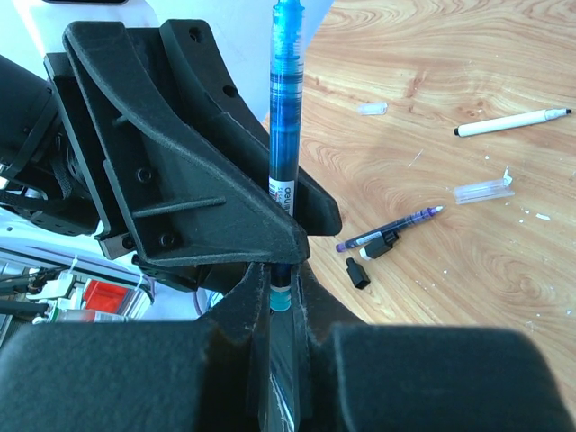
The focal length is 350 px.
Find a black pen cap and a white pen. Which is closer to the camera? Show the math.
Black pen cap: pixel (357, 273), depth ≈ 34.0 cm
White pen: pixel (510, 121), depth ≈ 28.1 cm
Compare the depths: 28.1 < 34.0
Closer to the camera: white pen
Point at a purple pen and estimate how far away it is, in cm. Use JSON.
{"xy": [391, 229], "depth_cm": 33.4}
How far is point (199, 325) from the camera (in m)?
0.034
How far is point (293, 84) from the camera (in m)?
0.101
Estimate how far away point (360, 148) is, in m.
0.423
